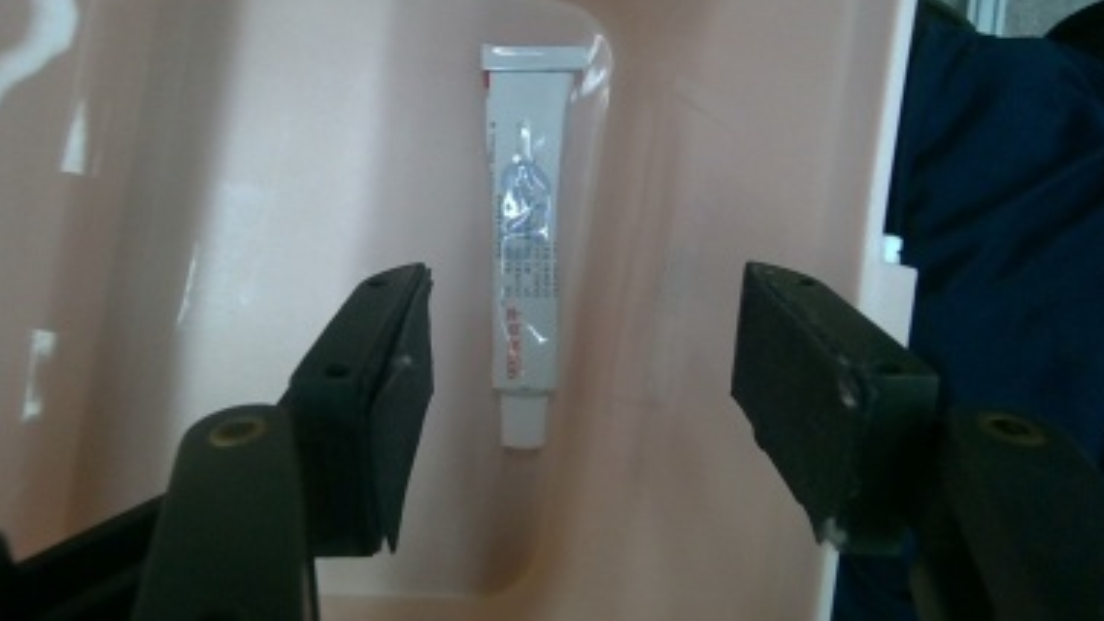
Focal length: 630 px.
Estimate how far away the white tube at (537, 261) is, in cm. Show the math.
Physical span ≈ 12.9 cm
Endpoints: (537, 48), (537, 447)
Span in pixels = 447 - 48 = 399 px
Depth = focal length * physical span / span in pixels = 630 * 12.9 / 399 = 20.4 cm
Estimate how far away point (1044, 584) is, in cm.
4.9
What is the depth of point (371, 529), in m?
0.074
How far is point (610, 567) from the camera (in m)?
0.175
